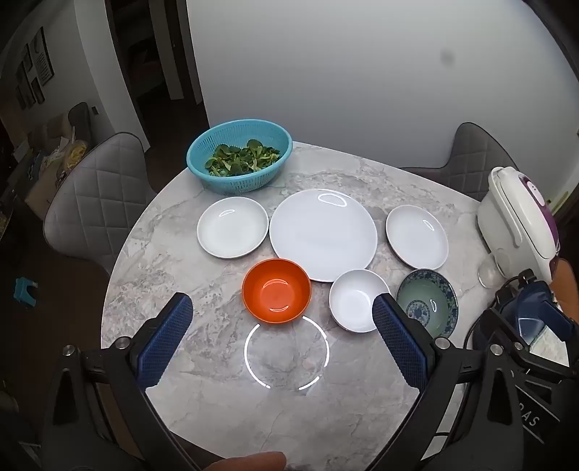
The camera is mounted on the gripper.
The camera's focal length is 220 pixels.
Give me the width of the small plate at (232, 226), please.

Something like 16.0 centimeters.

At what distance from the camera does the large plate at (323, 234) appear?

It's 46.4 centimeters away.

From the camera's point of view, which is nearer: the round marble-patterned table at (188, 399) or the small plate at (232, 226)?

the round marble-patterned table

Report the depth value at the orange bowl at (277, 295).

The orange bowl at (277, 295) sits about 39.0 centimeters away.

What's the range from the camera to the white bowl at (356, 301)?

Depth: 38.5 centimeters.

